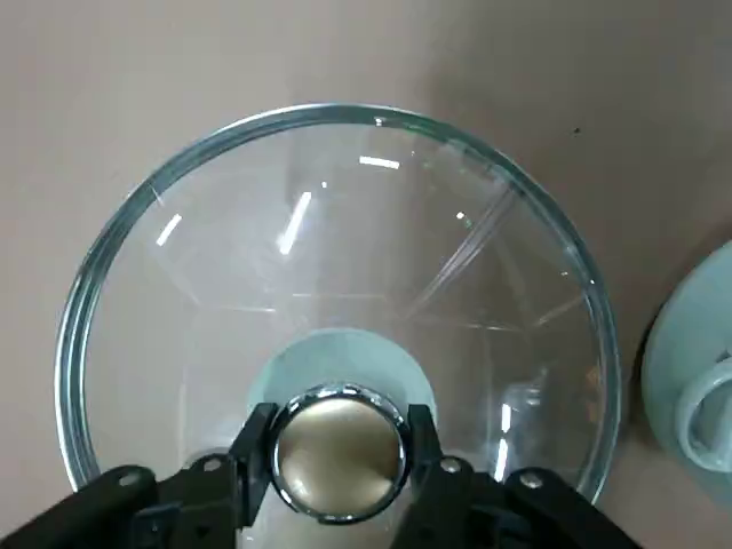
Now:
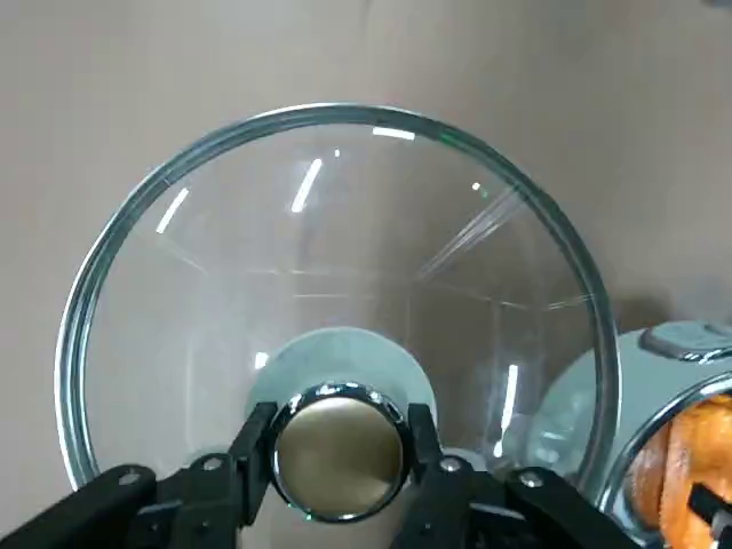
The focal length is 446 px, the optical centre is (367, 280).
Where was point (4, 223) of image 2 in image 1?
[43, 86]
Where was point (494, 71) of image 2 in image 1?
out of view
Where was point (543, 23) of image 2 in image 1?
out of view
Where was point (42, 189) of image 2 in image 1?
[79, 39]
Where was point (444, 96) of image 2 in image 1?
out of view
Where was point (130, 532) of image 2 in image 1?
on the gripper
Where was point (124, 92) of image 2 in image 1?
out of view
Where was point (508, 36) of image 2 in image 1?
out of view
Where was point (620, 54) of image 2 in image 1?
out of view
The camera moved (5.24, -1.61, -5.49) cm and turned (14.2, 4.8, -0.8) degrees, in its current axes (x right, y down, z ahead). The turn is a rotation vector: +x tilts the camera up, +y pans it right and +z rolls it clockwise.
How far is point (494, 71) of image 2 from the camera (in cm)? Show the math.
Same point in image 1: out of view, so can't triangulate
Depth ≈ 39.3 cm
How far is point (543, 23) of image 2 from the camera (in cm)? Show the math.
Same point in image 1: out of view, so can't triangulate
Depth ≈ 39.2 cm
